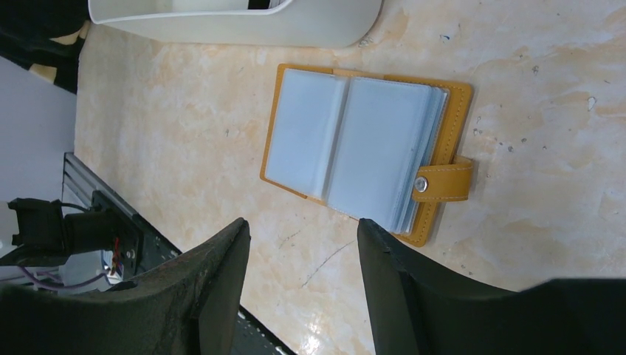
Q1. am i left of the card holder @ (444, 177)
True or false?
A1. true

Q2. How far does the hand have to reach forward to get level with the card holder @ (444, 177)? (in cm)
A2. 3.9

